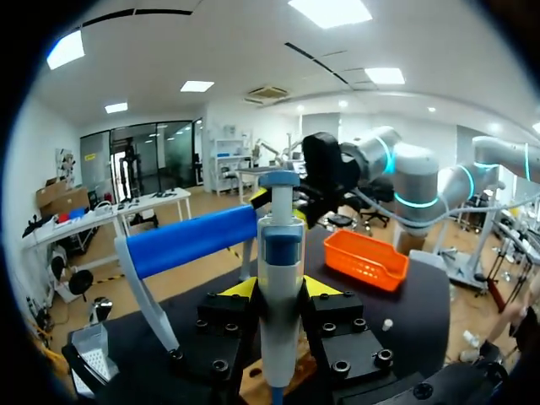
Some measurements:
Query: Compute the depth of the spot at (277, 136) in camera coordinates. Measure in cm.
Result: Roughly 570.4 centimeters.
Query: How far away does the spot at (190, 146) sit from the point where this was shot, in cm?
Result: Roughly 509.2 centimeters.
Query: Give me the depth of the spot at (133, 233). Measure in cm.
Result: Roughly 226.0 centimeters.
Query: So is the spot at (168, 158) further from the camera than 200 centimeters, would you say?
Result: Yes.
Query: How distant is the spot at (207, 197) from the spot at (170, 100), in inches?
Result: Roughly 108.7 inches.
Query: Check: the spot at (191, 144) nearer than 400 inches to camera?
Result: Yes.
